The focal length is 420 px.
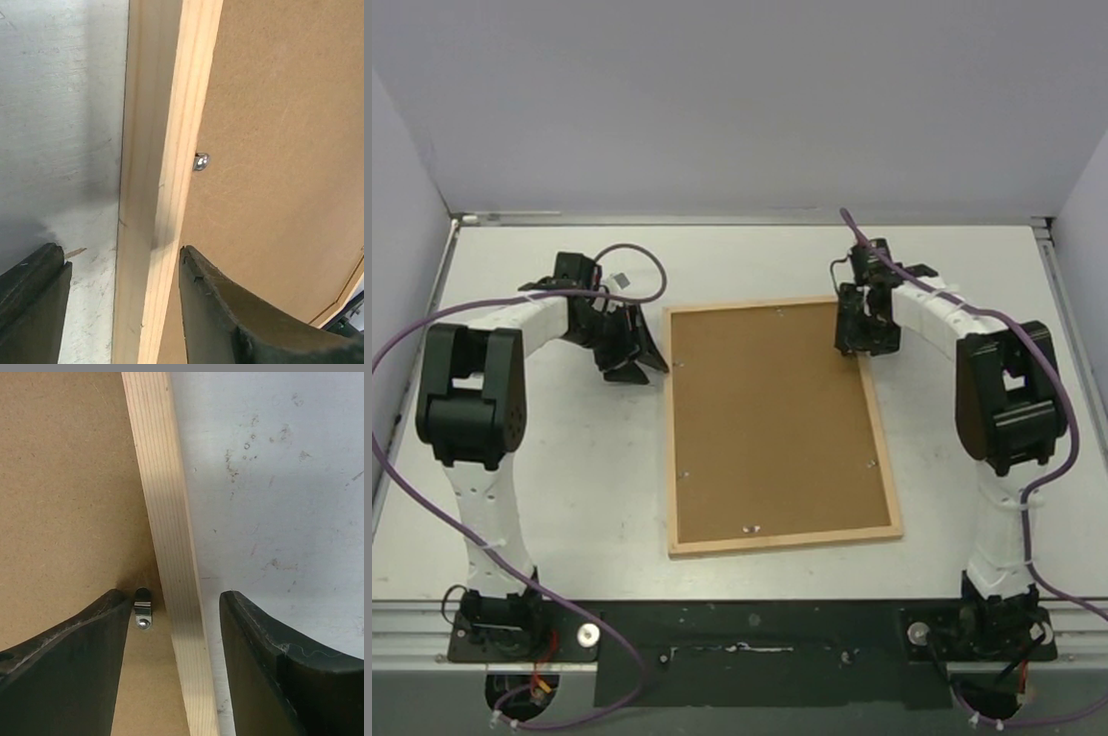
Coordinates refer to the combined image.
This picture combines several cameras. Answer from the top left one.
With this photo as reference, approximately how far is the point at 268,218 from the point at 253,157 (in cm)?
6.1

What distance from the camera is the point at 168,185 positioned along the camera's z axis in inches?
5.67

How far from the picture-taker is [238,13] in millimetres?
140

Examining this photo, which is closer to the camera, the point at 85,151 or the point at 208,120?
the point at 85,151

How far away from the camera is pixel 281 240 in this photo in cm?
28.3

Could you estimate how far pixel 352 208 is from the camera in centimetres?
35.0

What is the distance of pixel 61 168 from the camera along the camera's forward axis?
12.7cm

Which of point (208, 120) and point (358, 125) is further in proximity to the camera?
point (358, 125)

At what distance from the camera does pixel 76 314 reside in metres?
0.176

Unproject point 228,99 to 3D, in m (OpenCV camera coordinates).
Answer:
(0.017, -0.031, 0.161)

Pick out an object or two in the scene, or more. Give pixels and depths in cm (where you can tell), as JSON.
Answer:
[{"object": "small metal clip", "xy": [200, 163]}, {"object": "brown backing board", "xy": [324, 113], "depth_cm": 22.5}]

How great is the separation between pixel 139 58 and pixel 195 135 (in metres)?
0.033

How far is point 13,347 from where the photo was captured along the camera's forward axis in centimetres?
8.1

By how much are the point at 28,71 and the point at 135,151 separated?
0.046 m

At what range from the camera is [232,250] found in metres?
0.235

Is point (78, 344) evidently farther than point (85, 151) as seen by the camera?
Yes

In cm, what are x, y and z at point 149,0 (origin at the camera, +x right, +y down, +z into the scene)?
(-0.9, -4.8, 11.1)

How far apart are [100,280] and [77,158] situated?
0.068 m
